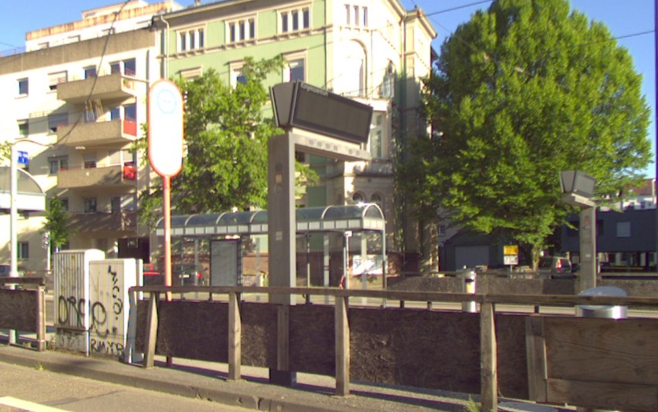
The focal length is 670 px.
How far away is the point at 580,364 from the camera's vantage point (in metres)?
5.35

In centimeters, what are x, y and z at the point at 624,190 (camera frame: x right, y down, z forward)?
(1444, -66, 3564)

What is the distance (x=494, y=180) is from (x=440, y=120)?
517 cm

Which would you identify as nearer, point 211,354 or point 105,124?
point 211,354

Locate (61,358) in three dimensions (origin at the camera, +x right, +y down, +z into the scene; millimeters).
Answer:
(-3704, 2039, 8734)

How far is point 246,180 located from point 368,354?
25.0m

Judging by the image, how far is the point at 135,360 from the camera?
8.37 meters

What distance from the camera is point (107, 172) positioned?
129ft

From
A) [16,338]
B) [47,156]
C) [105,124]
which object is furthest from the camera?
[47,156]

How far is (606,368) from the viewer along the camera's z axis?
522cm

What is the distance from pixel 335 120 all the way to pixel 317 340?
2544mm

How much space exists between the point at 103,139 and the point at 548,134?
82.1 ft

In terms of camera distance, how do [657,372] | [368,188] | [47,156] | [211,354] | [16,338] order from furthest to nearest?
1. [47,156]
2. [368,188]
3. [16,338]
4. [211,354]
5. [657,372]

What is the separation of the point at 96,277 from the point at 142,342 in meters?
1.16

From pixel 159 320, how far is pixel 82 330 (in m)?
1.52

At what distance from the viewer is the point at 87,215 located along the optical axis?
41.8 m

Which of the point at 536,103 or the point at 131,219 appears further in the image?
the point at 131,219

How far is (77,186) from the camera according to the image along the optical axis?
132 feet

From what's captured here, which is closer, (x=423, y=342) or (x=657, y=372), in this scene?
(x=657, y=372)

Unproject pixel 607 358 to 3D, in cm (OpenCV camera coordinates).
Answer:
(206, 112, 527)

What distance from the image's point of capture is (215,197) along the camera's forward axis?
32326 mm

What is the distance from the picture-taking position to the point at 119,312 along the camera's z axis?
331 inches

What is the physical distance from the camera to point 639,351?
5.13 meters
